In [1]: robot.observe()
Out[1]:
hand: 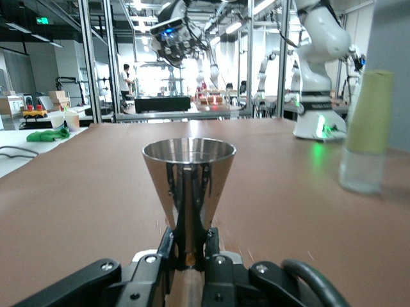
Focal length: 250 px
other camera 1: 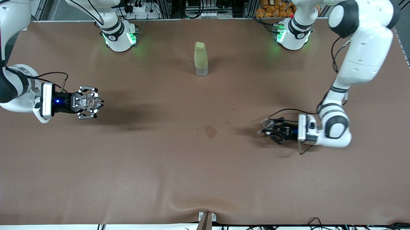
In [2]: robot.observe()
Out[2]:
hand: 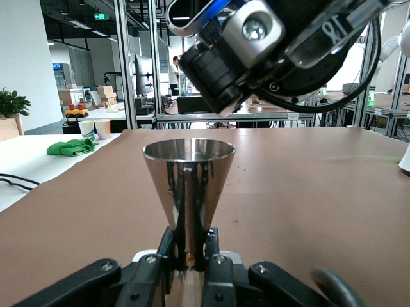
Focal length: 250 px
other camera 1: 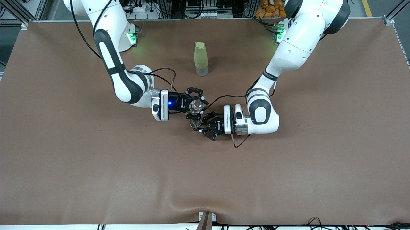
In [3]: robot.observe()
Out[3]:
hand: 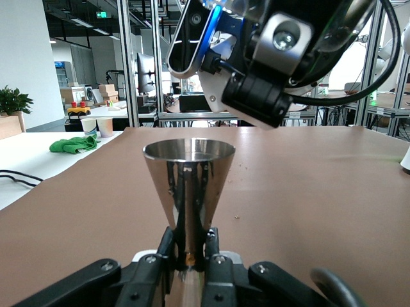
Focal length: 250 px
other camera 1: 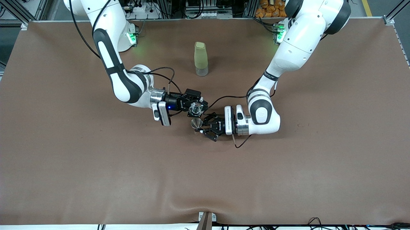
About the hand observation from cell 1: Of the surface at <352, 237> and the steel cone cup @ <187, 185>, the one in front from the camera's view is the steel cone cup @ <187, 185>.
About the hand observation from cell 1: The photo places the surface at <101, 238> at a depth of 0.361 m.
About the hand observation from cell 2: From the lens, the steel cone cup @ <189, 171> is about 0.110 m away.
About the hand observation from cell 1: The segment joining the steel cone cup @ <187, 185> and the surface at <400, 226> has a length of 0.415 m.
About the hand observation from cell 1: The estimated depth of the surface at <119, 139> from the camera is 1.047 m.
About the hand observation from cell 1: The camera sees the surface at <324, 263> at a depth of 0.302 m.
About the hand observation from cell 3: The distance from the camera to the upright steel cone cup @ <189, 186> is 0.113 m.
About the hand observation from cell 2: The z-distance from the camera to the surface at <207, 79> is 0.199 m.
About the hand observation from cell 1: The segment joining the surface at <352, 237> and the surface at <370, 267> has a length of 0.062 m.
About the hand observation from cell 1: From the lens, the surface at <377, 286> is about 0.266 m away.
